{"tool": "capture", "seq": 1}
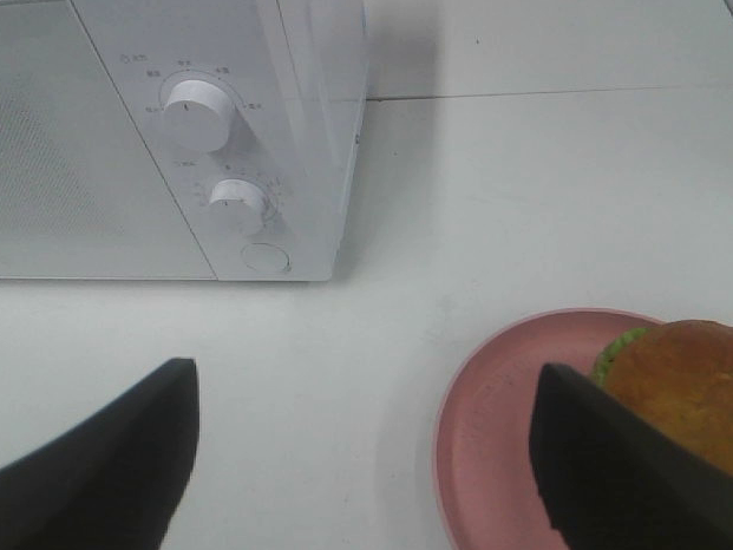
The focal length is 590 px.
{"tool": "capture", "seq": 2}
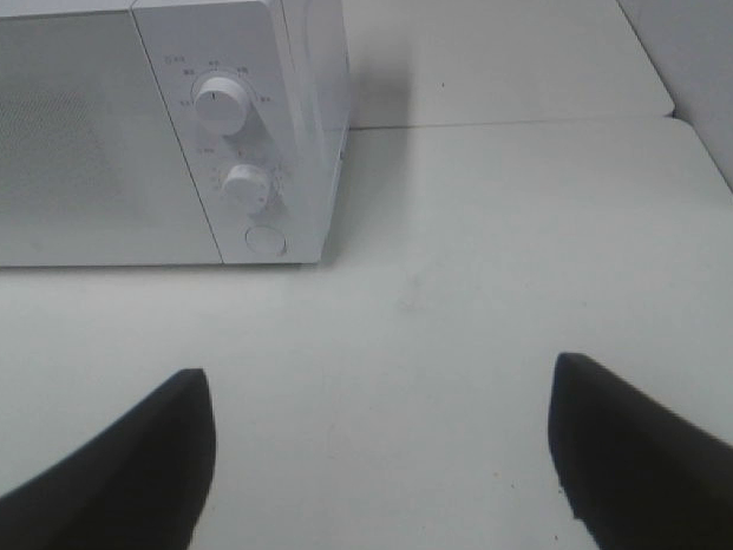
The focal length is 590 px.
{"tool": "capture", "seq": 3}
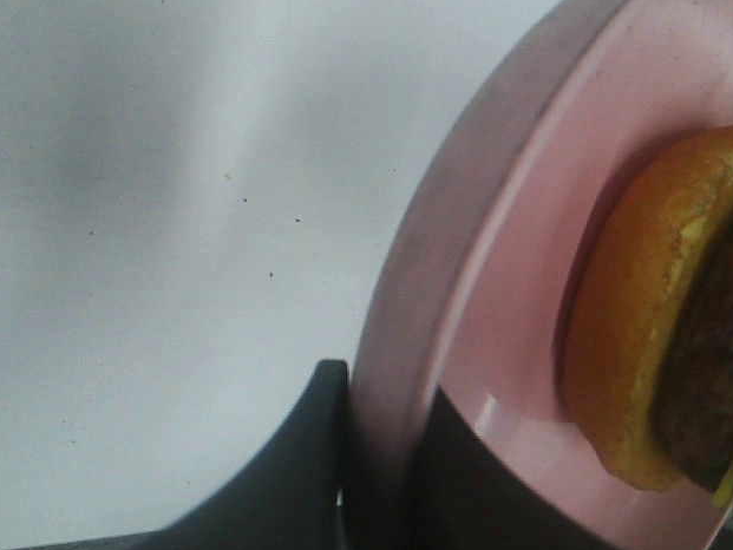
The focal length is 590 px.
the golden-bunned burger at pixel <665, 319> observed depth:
13.6 cm
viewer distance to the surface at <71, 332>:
21.7 cm
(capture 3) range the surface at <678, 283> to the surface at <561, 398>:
4.4 cm
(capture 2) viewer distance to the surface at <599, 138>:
68.3 cm
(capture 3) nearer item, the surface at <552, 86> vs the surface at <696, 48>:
the surface at <552, 86>
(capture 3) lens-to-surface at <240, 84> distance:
24.5 cm
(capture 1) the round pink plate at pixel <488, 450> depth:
37.6 cm
